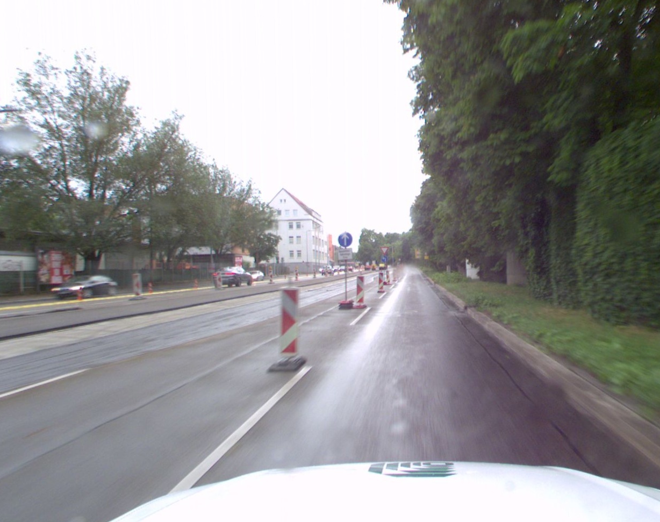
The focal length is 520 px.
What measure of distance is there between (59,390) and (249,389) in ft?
8.15

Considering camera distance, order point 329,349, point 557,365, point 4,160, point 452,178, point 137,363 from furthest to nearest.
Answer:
point 4,160 → point 452,178 → point 329,349 → point 137,363 → point 557,365

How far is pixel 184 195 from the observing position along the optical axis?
51.1 meters

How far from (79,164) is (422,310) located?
35262 millimetres

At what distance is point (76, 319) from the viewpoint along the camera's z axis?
1662cm

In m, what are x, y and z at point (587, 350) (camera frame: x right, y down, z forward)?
(3.70, 1.26, 6.97)

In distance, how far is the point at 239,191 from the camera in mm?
74570

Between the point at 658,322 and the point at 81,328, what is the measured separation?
14029 millimetres

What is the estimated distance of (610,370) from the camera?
228 inches

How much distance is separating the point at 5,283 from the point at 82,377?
34397mm

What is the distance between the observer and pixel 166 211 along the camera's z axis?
4955 centimetres

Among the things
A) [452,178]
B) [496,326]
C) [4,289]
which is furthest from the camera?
[4,289]

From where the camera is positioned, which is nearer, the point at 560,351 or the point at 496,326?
the point at 560,351

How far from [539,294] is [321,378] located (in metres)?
15.1

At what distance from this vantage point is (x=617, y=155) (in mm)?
9540

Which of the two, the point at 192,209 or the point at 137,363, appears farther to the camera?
the point at 192,209

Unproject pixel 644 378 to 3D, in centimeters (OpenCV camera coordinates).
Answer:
(338, 124, 513)

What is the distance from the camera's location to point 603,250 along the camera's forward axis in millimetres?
10339

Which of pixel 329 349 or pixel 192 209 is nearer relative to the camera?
pixel 329 349

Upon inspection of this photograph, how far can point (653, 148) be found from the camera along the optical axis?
8438 mm

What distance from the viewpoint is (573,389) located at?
18.5 ft

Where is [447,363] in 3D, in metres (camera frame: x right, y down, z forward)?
(1.95, 1.63, 8.18)

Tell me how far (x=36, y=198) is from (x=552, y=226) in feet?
120
